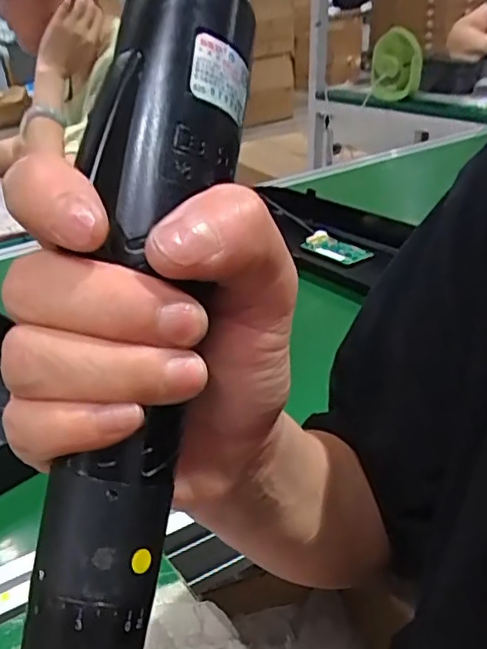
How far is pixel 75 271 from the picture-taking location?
142mm

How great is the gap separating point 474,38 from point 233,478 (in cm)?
263.3

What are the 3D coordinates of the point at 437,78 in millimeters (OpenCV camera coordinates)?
(594, -745, 2055)

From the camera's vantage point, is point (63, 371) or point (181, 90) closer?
point (63, 371)

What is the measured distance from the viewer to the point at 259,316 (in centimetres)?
17.0

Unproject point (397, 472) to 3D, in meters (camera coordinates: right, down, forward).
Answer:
(0.073, 0.072, 0.281)

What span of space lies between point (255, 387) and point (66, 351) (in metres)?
0.06

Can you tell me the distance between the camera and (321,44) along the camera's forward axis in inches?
88.54

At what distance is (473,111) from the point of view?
186.4 centimetres

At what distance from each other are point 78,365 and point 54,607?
63 millimetres

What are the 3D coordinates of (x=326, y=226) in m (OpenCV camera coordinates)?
(0.117, -0.135, 0.906)

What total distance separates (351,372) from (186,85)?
0.17 meters

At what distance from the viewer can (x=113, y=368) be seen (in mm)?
136

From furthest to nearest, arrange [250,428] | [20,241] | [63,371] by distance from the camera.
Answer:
[20,241], [250,428], [63,371]

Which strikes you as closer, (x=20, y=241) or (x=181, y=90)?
(x=181, y=90)

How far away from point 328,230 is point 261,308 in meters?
0.76

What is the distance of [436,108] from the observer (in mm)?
1909

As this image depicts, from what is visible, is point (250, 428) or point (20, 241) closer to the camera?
point (250, 428)

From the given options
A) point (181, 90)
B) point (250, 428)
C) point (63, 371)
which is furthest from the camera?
point (250, 428)

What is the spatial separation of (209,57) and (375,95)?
1930 millimetres

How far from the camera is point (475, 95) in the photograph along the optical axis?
1.85 meters

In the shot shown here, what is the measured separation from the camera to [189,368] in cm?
14.7

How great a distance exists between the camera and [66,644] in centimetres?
13.5
